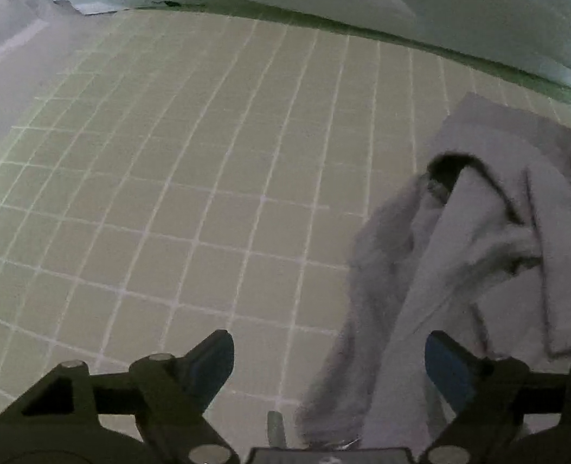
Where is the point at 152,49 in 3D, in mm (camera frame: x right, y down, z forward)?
(-158, -208, 415)

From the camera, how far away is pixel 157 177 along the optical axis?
1.005 feet

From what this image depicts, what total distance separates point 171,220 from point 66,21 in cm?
42.6

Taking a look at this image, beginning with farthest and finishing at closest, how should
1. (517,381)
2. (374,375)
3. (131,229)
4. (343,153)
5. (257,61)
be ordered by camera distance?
(257,61) → (343,153) → (131,229) → (374,375) → (517,381)

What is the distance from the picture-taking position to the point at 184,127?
0.34 m

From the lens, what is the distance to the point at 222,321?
244mm

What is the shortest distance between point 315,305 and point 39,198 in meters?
0.24

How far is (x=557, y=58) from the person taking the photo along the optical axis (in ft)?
1.28

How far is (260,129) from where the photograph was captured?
341mm

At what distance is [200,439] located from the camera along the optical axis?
0.07 m

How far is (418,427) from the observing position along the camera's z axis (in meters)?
0.19

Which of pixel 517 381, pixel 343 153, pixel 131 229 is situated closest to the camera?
pixel 517 381

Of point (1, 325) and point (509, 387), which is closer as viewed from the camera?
point (509, 387)

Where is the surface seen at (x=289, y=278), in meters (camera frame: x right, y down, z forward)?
(0.002, 0.030, 0.263)

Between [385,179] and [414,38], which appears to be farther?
[414,38]

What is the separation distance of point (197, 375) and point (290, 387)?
132mm

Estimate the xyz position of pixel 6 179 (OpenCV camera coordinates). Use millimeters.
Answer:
(-255, -47, 301)

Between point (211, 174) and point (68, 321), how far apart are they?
15.4cm

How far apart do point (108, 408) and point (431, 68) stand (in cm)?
46.1

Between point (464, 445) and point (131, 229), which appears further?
point (131, 229)

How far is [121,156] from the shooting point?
0.32m

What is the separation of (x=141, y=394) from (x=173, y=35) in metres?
0.46

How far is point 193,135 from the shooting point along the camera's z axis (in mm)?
334
